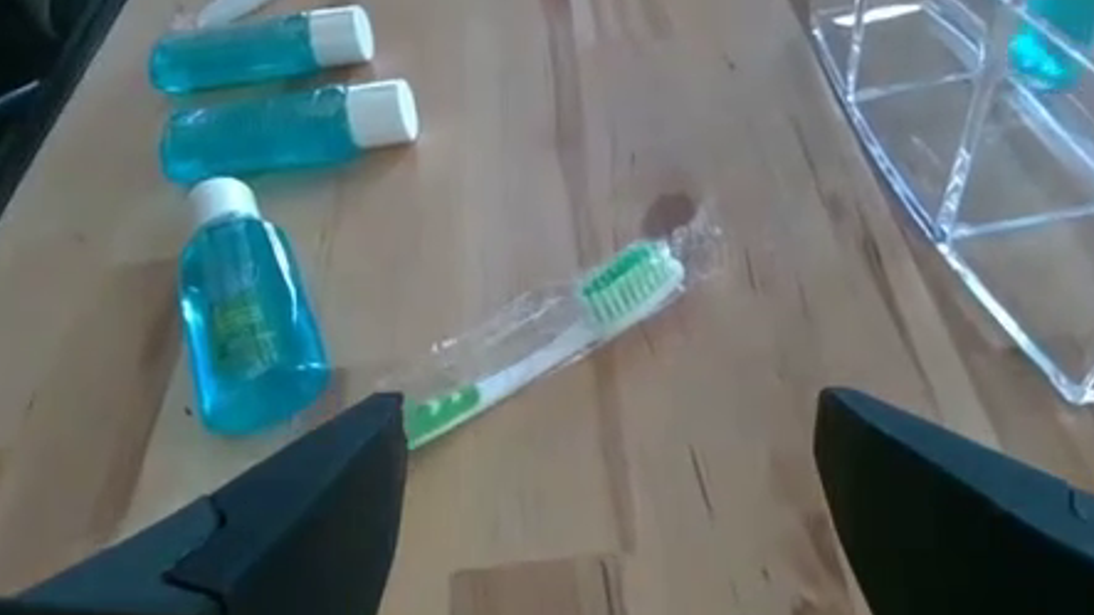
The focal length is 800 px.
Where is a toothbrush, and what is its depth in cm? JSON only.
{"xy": [623, 292], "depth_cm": 21.4}
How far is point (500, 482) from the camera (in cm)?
19.9
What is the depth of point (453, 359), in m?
0.225
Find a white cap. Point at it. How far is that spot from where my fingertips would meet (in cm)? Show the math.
Where the fingertips would meet: pixel (627, 416), depth ~ 10.9 cm
White cap: pixel (339, 25), depth ~ 32.4 cm
Forward = object depth - fingertip depth = 32.4 - 10.9 = 21.5 cm
Right of the fingertips ~ -9.6 cm
Down from the fingertips ~ -12.2 cm
Total distance = sqrt(forward**2 + right**2 + down**2) = sqrt(21.5**2 + (-9.6)**2 + (-12.2)**2) = 26.5 cm
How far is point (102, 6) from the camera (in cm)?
40.6
